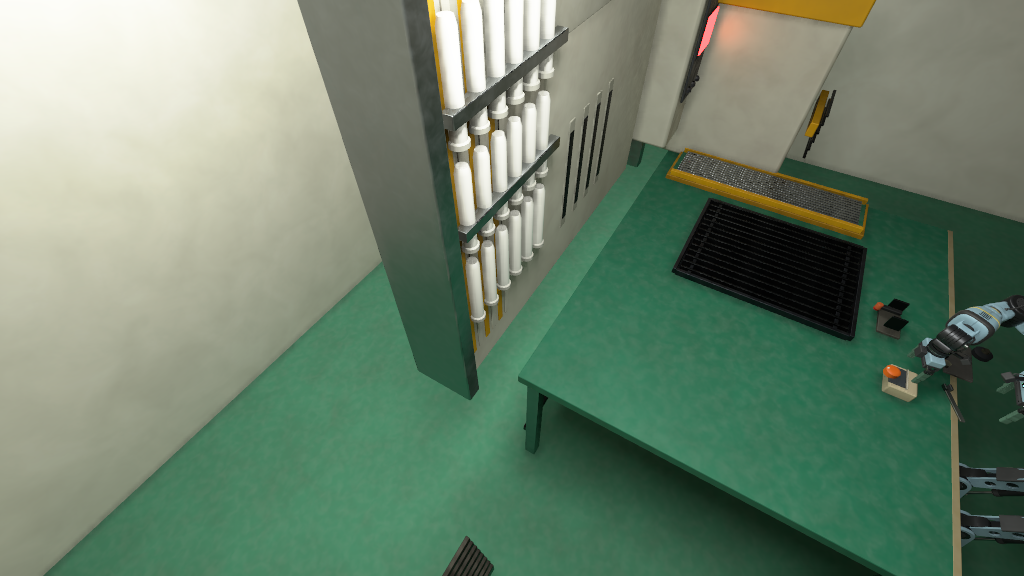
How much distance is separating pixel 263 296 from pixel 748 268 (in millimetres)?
2664

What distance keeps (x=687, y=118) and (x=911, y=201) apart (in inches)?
105.09

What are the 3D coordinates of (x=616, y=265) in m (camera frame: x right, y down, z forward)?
(0.530, -0.114, 2.310)

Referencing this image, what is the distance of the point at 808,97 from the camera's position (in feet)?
7.721

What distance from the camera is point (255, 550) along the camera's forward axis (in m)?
2.251

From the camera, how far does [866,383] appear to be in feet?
6.139

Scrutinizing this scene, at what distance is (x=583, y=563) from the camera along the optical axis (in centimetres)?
220.2

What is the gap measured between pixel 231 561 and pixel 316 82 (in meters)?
2.454

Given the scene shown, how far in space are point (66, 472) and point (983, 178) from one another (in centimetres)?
630.9

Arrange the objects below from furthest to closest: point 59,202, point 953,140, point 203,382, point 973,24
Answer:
point 953,140 > point 973,24 > point 203,382 > point 59,202

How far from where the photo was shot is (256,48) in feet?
6.838

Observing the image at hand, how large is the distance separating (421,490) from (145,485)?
1.493m

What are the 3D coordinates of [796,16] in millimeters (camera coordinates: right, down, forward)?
(1336, -1275, 2140)

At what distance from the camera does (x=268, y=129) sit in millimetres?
2289

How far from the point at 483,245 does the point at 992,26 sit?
407.3cm

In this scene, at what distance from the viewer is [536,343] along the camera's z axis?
9.909ft

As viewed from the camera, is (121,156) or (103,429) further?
(103,429)

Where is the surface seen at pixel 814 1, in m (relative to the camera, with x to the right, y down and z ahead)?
(1.373, -1.301, 2.069)

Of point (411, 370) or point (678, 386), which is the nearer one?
point (678, 386)

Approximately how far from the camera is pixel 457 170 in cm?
118.9

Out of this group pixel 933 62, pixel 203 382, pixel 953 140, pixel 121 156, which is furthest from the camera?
pixel 953 140

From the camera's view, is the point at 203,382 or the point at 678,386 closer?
the point at 678,386

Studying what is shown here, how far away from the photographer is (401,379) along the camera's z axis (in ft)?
9.371
